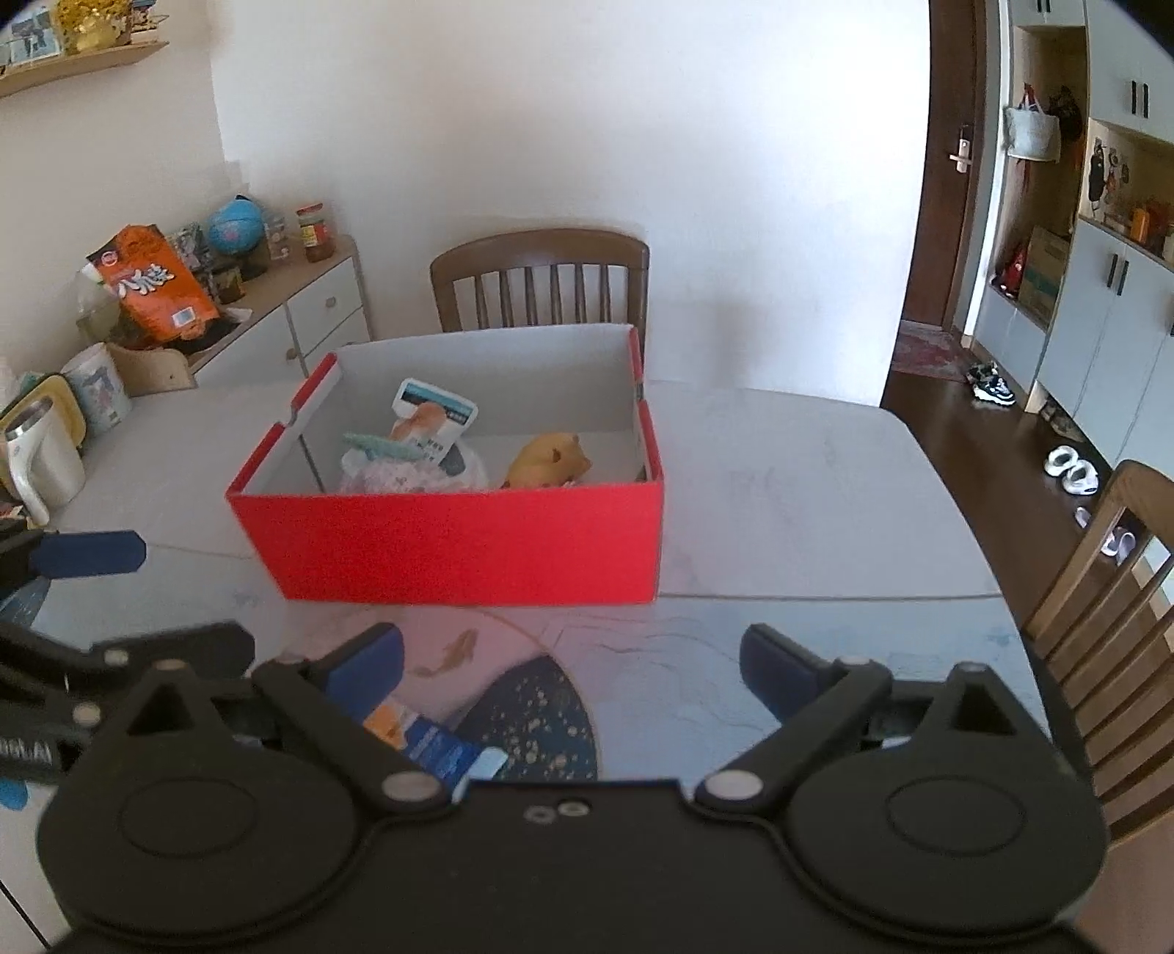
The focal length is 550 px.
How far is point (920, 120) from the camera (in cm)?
75.3
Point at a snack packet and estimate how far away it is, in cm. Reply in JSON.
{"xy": [165, 299], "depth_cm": 64.5}
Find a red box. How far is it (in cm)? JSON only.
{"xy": [580, 544], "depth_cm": 32.2}
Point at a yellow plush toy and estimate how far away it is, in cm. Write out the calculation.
Location: (552, 459)
Opposite edges: (512, 463), (586, 457)
Size in the image = √((586 - 512)² + (463 - 457)²) = 74 px
Real size ≈ 5.9 cm
Distance from the camera = focal length × real size / size in the image = 550 × 5.9 / 74 = 43.9 cm
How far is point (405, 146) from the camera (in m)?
0.968
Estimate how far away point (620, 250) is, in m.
1.034
